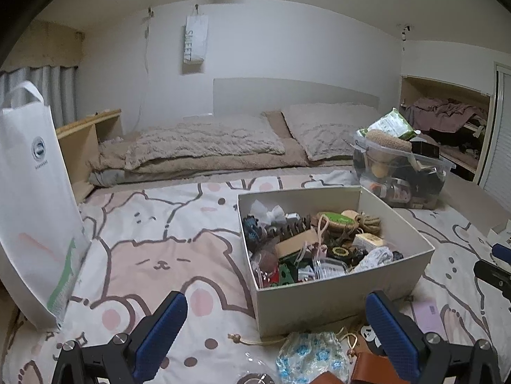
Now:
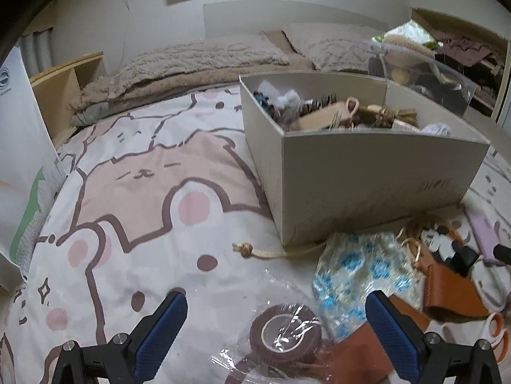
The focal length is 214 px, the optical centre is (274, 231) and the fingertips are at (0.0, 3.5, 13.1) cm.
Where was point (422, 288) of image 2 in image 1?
[353, 367]
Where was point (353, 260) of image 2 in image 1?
[304, 349]
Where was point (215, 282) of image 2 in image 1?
[216, 356]
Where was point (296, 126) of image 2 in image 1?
[275, 250]
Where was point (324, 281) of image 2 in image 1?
[283, 361]
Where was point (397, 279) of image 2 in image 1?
[333, 361]
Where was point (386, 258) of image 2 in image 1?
[327, 348]
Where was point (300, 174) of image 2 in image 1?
[268, 306]
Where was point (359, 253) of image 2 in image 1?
[308, 344]
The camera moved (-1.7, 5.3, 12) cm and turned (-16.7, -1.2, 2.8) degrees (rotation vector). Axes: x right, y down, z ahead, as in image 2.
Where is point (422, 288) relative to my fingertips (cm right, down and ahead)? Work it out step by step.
Match in image 1: (353, 367)
Lens distortion: too large to triangulate
Depth by eye ≈ 16.8 cm
Right of the camera ≈ 14.5 cm
Down from the camera ≈ 5.5 cm
From the fingertips = (right, down, depth) − fingertips = (14.5, 5.5, 16.8) − (0.0, 3.5, 13.1) = (14.5, 2.0, 3.7) cm
Would the fingertips close on that exact spot? no
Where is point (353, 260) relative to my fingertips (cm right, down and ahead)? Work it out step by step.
Match in image 1: (304, 349)
Lens distortion: significant, but it mostly cancels in the depth
Without the rotation = (304, 349) rotated by (16.7, 1.2, -2.8) degrees = (309, 276)
Parallax in x = 309 − 353 = -44 px
Pixels from centre = 309 − 274 = 35 px
Depth = (focal length × move right − pixels from centre × move ahead) ÷ parallax = (214 × (-1.7) − 35 × 12) ÷ (-44) = (-363.8 − 420) ÷ (-44) = -783.8 ÷ (-44) = 17.8 cm
Right of the camera ≈ 7.0 cm
Down from the camera ≈ 2.6 cm
From the fingertips = (right, down, depth) − fingertips = (7.0, 2.6, 17.8) − (0.0, 3.5, 13.1) = (7.0, -0.9, 4.7) cm
Would the fingertips close on that exact spot? no
